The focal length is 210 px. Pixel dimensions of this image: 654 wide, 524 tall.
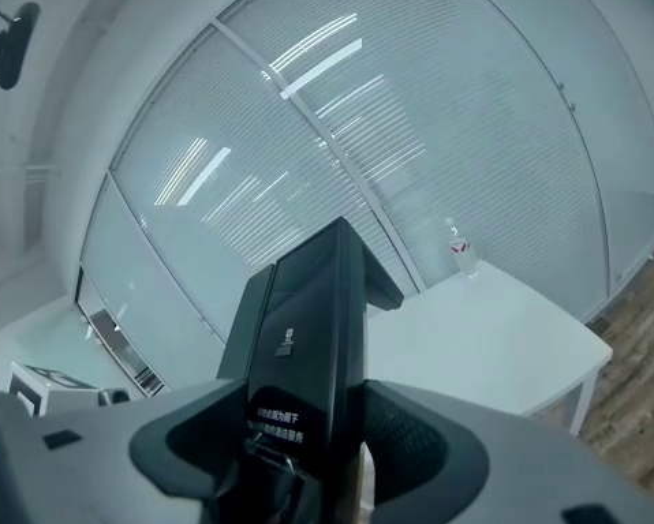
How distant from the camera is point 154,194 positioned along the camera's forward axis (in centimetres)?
91.4

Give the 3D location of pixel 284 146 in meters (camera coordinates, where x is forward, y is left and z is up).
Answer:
(0.802, 0.168, 0.484)

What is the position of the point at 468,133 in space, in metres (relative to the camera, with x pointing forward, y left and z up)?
(0.683, -0.565, 0.518)

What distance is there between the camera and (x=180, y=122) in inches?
31.39

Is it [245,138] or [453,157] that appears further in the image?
[245,138]

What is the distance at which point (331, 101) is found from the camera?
0.74 m

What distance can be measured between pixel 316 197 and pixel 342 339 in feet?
2.69

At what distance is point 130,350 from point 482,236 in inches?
162.02

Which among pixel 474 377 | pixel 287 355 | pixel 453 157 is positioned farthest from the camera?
pixel 453 157

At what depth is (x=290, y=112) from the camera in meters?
0.76

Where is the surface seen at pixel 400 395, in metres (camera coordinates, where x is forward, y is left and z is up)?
(0.066, -0.029, -0.049)

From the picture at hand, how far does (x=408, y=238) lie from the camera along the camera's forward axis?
0.83 m

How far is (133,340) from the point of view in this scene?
51.58 inches

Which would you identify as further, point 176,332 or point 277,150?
point 176,332

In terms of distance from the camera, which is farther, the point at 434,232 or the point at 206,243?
the point at 206,243

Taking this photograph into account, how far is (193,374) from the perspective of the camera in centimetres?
126.7

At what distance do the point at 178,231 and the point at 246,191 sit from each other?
1.554 ft

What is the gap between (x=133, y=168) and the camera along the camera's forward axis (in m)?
0.89

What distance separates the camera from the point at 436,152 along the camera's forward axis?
2.390 feet

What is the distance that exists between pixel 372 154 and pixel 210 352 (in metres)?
1.44

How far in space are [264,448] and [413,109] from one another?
99.9 cm

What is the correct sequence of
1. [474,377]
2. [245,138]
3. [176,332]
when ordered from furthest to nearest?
[176,332] > [245,138] > [474,377]

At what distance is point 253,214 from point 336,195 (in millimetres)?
378
